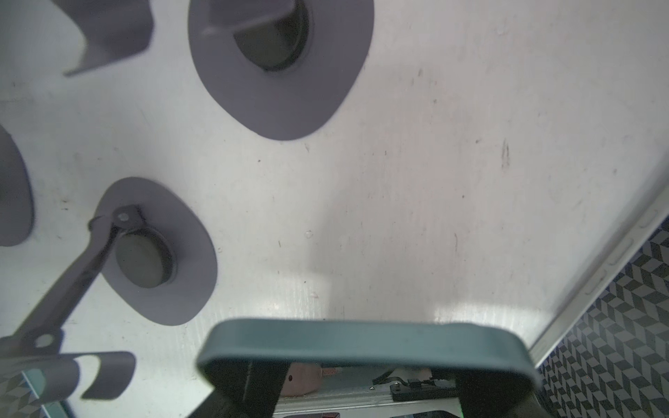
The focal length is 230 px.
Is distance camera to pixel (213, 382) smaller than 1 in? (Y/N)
N
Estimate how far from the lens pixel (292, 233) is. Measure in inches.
5
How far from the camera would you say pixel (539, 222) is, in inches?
4
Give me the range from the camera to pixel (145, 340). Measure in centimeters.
16
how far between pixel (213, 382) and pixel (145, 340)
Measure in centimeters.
14
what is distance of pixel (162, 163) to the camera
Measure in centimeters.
13
